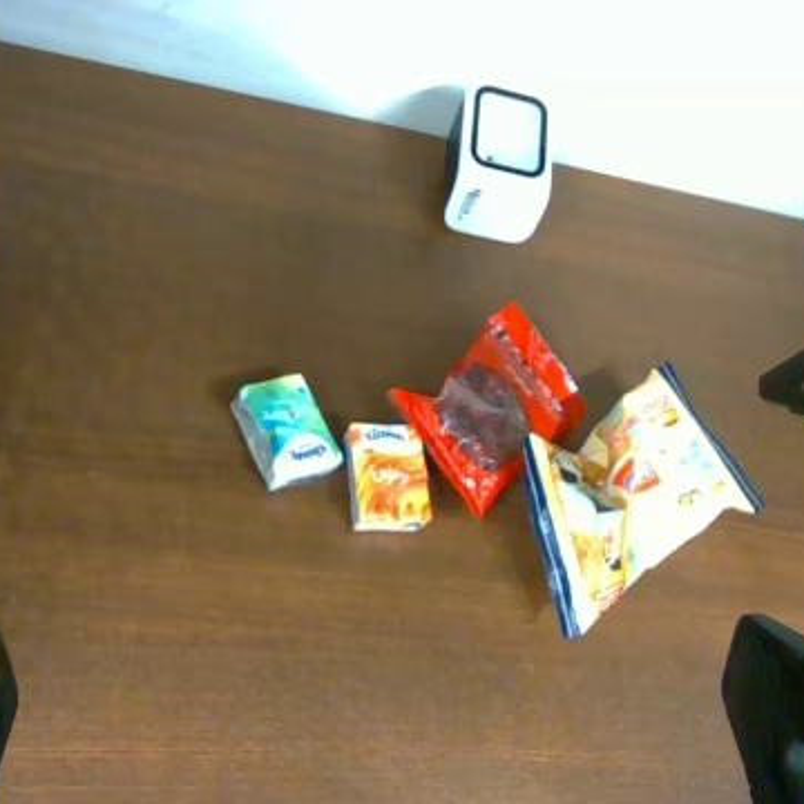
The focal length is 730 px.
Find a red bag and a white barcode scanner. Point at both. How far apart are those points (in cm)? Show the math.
Red bag: at (510, 398), depth ~ 56.1 cm
White barcode scanner: at (499, 157), depth ~ 65.4 cm
Offset across the image ~ 21.9 cm
Depth offset = 65.4 - 56.1 = 9.3 cm
Distance = sqrt(offset across the image**2 + depth offset**2) = sqrt(21.9**2 + 9.3**2) = 23.8 cm
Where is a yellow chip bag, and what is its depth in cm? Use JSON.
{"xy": [628, 494], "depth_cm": 52.3}
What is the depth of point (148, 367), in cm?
52.7
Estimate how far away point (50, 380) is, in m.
0.502
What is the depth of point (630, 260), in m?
0.734
